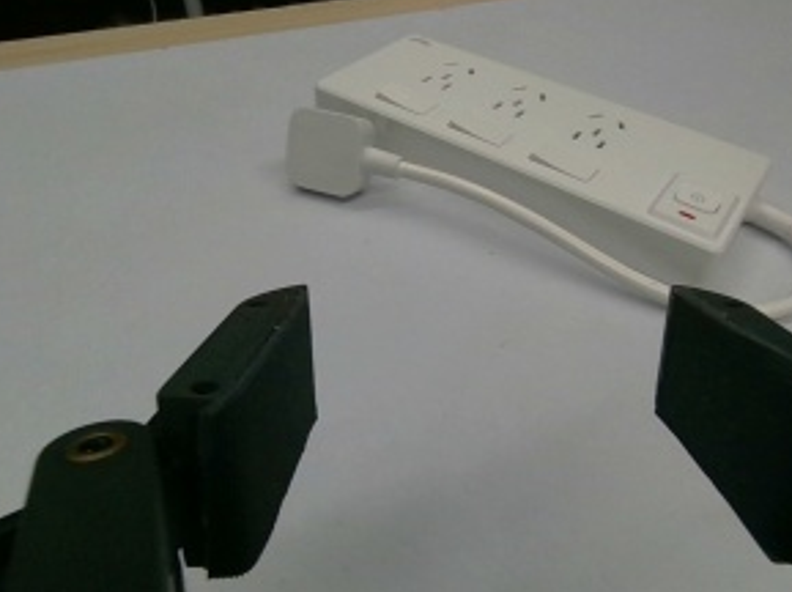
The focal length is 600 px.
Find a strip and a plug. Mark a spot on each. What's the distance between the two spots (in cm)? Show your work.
Strip: at (541, 130), depth ≈ 28.4 cm
Plug: at (327, 149), depth ≈ 26.7 cm
Difference across the image ≈ 10.0 cm
Depth difference = 28.4 - 26.7 = 1.7 cm
Distance = √(difference across the image² + depth difference²) = √(10.0² + 1.7²) = 10.1 cm
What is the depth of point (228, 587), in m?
0.160
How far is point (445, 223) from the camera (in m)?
0.272
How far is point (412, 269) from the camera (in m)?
0.250
